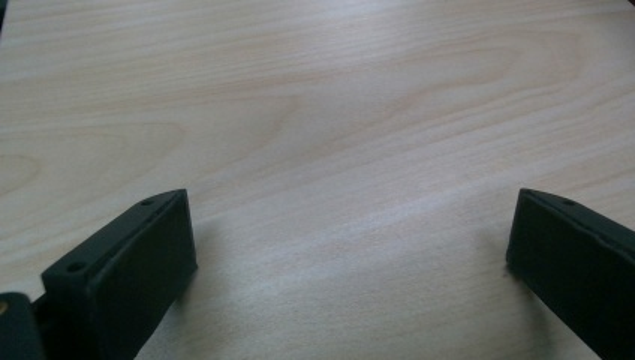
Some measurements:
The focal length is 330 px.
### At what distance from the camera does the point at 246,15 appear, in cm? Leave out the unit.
14.5

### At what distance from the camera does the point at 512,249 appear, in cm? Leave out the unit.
8.9

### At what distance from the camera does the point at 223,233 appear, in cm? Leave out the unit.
10.0

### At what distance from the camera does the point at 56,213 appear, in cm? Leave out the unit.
10.2

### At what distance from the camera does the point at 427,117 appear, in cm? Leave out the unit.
12.1

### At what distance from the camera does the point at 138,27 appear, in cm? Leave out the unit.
14.0

